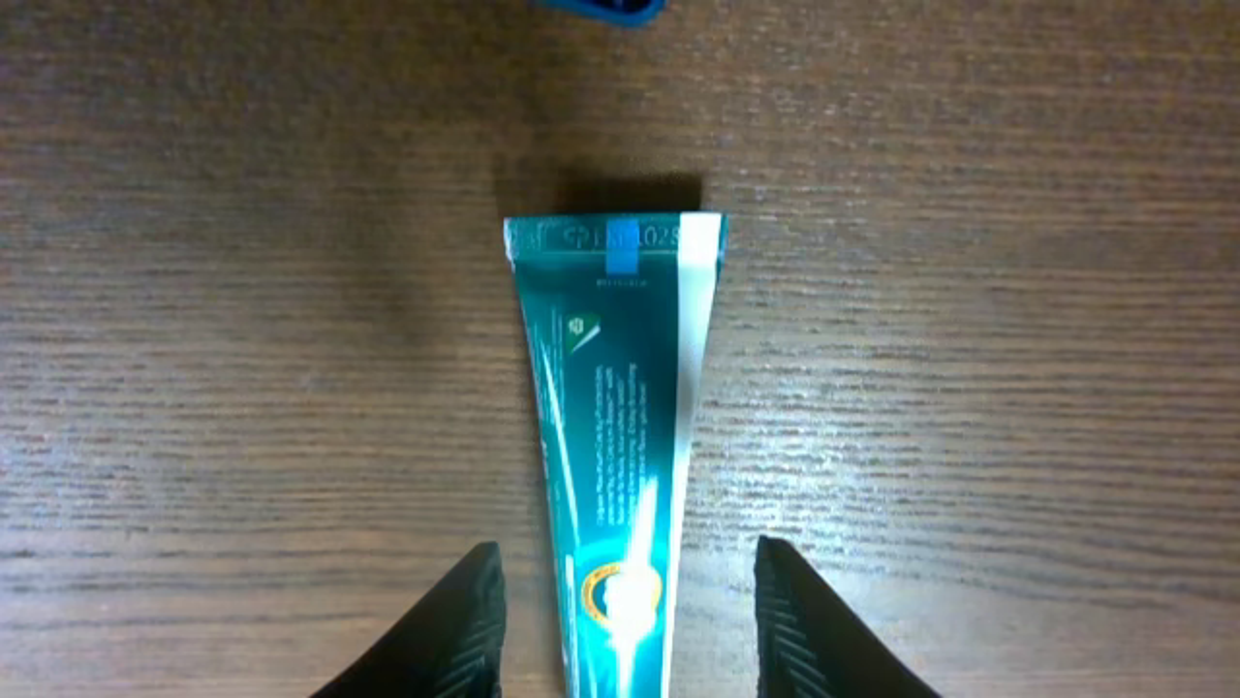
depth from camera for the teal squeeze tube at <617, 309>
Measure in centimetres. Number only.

10

